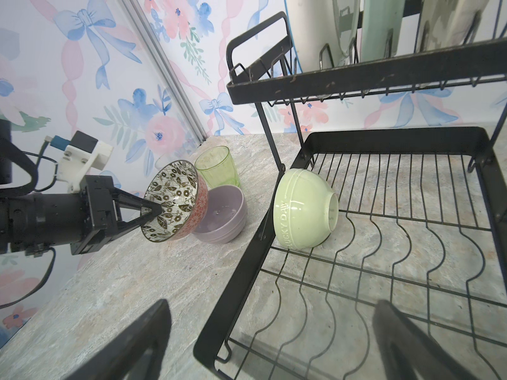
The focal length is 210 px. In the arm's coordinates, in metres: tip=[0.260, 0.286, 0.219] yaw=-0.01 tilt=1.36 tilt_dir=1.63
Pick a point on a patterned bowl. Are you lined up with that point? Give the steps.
Patterned bowl: pixel (177, 189)
Spot straight below the gripper: below the picture
Offset right in the picture ≈ -0.195 m
Offset up in the picture ≈ 0.250 m
Picture right, in the arm's axes = (cos(yaw), sin(yaw)) = (cos(-0.01), sin(-0.01)) = (1.000, -0.010)
Picture up, in the arm's axes = (-sin(yaw), cos(yaw)) = (0.010, 1.000)
Move = offset right × picture right + offset up × picture up = -0.195 × (1.000, -0.010) + 0.250 × (0.010, 1.000) = (-0.193, 0.252) m
Goal = tip + move = (0.260, 0.286) + (-0.193, 0.252) = (0.067, 0.538) m
Length of the move = √((-0.193)² + 0.252²) = 0.317 m
Lined up (within 0.02 m)? 0.317 ≥ 0.02, so no
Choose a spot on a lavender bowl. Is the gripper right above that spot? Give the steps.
Lavender bowl: pixel (228, 194)
Spot straight below the gripper: below the picture
Offset right in the picture ≈ -0.132 m
Offset up in the picture ≈ 0.283 m
Picture right, in the arm's axes = (cos(yaw), sin(yaw)) = (cos(-0.01), sin(-0.01)) = (1.000, -0.010)
Picture up, in the arm's axes = (-sin(yaw), cos(yaw)) = (0.010, 1.000)
Move = offset right × picture right + offset up × picture up = -0.132 × (1.000, -0.010) + 0.283 × (0.010, 1.000) = (-0.129, 0.284) m
Goal = tip + move = (0.260, 0.286) + (-0.129, 0.284) = (0.131, 0.570) m
Length of the move = √((-0.129)² + 0.284²) = 0.312 m
Lined up (within 0.02 m)? 0.312 ≥ 0.02, so no
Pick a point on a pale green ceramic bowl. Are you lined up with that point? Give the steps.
Pale green ceramic bowl: pixel (306, 203)
Spot straight below the gripper: below the picture
Offset right in the picture ≈ 0.018 m
Offset up in the picture ≈ 0.155 m
Picture right, in the arm's axes = (cos(yaw), sin(yaw)) = (cos(-0.01), sin(-0.01)) = (1.000, -0.010)
Picture up, in the arm's axes = (-sin(yaw), cos(yaw)) = (0.010, 1.000)
Move = offset right × picture right + offset up × picture up = 0.018 × (1.000, -0.010) + 0.155 × (0.010, 1.000) = (0.020, 0.155) m
Goal = tip + move = (0.260, 0.286) + (0.020, 0.155) = (0.280, 0.441) m
Length of the move = √(0.020² + 0.155²) = 0.156 m
Lined up (within 0.02 m)? 0.156 ≥ 0.02, so no
